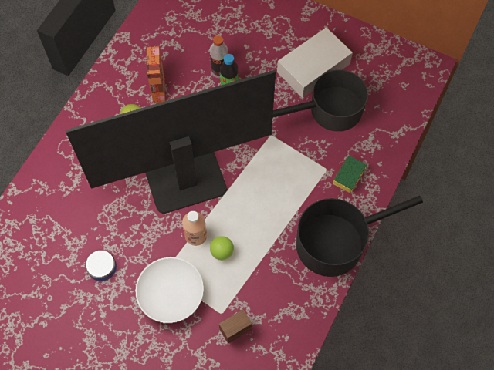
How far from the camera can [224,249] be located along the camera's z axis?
7.048 ft

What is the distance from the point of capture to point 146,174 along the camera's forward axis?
2.302m

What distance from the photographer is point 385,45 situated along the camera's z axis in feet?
8.238

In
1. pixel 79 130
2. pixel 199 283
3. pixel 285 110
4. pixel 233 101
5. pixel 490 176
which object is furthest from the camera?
pixel 490 176

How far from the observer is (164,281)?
216.8cm

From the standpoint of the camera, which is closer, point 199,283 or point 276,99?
point 199,283

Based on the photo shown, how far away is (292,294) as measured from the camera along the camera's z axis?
216.0cm

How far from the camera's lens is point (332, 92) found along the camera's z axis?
2431mm

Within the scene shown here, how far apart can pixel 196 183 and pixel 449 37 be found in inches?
36.75

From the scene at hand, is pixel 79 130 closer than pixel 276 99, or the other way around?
pixel 79 130

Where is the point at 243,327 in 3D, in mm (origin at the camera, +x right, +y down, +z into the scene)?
(-9, 385, 2051)

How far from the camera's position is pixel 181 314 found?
6.927ft

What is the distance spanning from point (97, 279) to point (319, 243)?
25.50 inches

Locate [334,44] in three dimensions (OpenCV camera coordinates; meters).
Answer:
(0.281, -0.452, 2.433)

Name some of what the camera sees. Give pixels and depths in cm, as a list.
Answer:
- can (100, 265): 215.6 cm
- bowl (169, 290): 215.8 cm

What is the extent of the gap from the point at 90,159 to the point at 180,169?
0.278m

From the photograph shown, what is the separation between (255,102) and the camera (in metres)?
2.009

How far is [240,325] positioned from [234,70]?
0.776 meters
